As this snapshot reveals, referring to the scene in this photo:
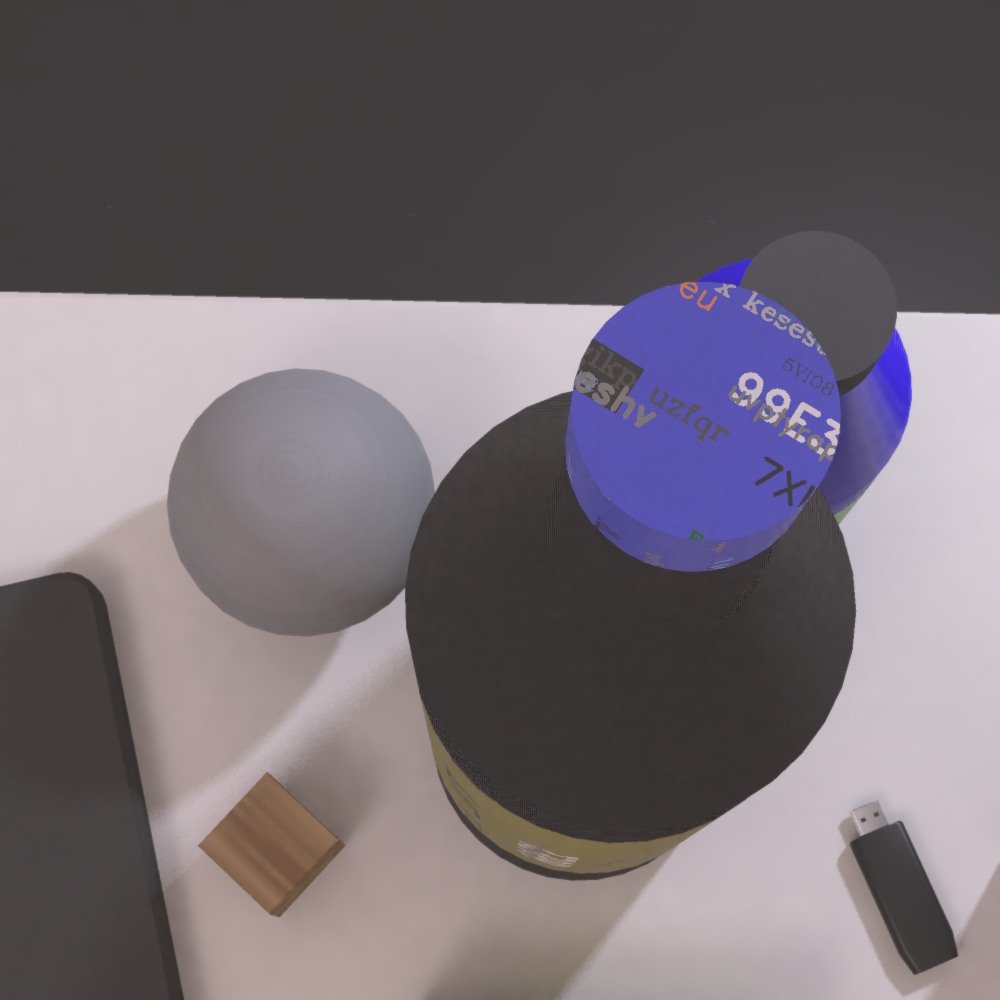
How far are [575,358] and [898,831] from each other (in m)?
0.151

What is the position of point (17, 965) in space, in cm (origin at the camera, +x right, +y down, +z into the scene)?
(-11.9, 11.5, 48.4)

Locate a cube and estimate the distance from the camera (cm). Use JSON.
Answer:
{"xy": [271, 845], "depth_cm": 47.9}

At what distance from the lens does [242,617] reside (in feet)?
1.569

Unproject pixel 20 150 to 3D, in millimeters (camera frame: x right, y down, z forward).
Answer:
(-305, -222, 1248)

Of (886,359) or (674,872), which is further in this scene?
(674,872)

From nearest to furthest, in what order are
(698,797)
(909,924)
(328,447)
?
1. (698,797)
2. (328,447)
3. (909,924)

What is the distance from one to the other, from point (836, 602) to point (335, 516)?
0.170m

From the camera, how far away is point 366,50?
4.154 feet

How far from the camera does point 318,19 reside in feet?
4.170

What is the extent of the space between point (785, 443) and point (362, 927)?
31.1 centimetres

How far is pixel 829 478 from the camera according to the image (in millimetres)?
402

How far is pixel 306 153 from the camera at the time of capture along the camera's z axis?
4.098 feet

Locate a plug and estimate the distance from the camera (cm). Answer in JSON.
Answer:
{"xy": [901, 890], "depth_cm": 49.6}

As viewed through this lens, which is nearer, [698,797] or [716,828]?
[698,797]

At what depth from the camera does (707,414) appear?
218 mm

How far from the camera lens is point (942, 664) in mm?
516

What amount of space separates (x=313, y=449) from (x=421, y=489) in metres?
0.031

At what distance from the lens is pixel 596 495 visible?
0.722 ft
